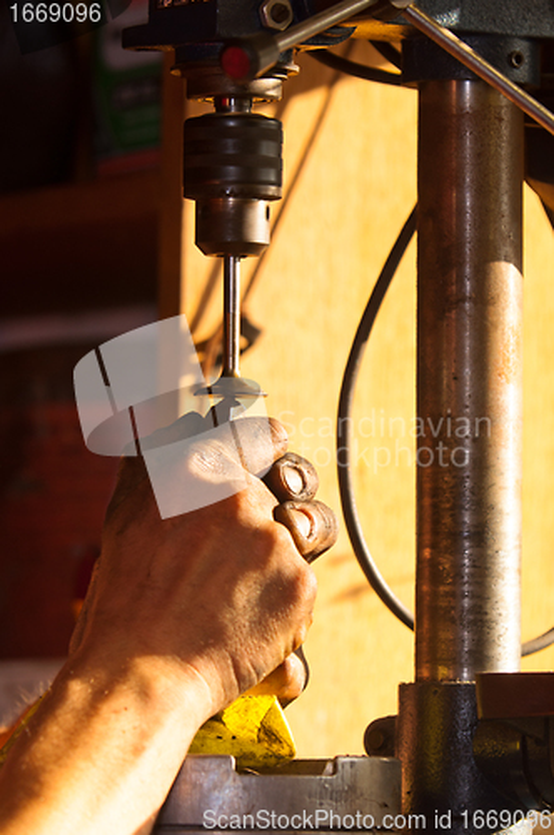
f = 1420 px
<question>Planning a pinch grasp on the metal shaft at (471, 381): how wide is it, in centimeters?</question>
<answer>6.4 centimetres</answer>
